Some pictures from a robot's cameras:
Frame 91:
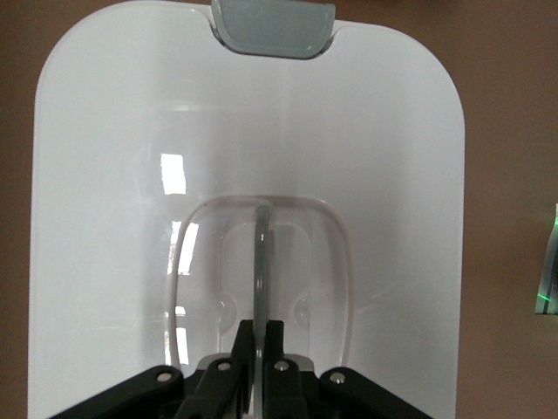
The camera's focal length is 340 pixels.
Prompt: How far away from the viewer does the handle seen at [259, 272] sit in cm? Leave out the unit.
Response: 16.5

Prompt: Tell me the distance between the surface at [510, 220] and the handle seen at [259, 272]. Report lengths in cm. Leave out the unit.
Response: 50.8

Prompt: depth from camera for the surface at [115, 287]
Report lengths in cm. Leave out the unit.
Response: 17.5

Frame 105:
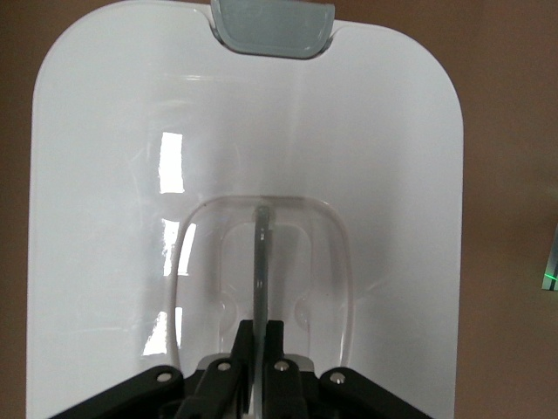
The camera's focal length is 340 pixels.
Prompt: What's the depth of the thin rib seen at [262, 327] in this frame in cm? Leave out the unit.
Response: 15.4

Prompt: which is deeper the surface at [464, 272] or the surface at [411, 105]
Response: surface at [464, 272]

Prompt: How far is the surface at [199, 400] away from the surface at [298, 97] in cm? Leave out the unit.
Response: 14.9

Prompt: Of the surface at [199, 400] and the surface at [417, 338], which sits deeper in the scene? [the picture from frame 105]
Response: surface at [417, 338]

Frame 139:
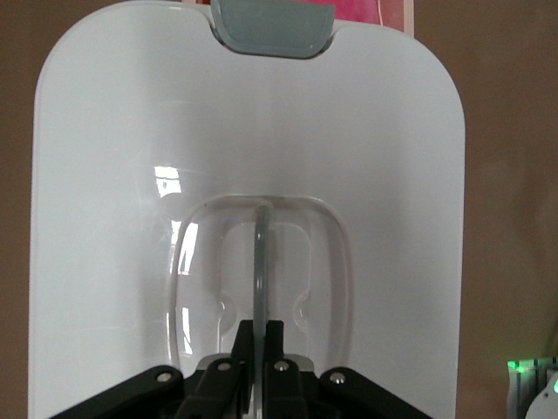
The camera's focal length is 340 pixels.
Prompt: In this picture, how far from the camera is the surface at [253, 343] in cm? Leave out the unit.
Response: 14.3

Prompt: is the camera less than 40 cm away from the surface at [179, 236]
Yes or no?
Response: yes

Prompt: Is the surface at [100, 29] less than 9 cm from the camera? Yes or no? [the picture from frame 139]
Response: no

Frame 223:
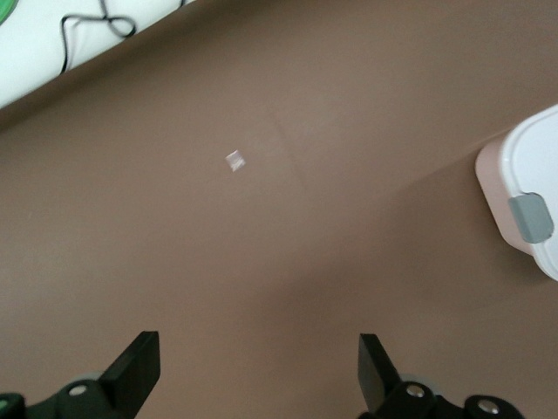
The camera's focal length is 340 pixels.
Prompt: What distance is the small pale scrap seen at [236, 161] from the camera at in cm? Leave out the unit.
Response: 60.2

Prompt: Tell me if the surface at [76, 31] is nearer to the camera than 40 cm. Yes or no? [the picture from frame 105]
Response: yes

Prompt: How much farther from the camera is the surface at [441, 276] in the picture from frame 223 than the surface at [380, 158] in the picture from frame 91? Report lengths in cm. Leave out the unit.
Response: 40.0

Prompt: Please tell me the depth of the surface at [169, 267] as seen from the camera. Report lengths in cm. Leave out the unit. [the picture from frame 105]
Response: 18.2

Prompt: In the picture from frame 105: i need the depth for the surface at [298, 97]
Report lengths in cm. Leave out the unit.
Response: 18.3

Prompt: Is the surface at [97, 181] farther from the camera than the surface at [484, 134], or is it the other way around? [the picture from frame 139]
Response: surface at [484, 134]

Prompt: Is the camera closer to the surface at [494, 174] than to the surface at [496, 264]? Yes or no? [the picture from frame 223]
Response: yes

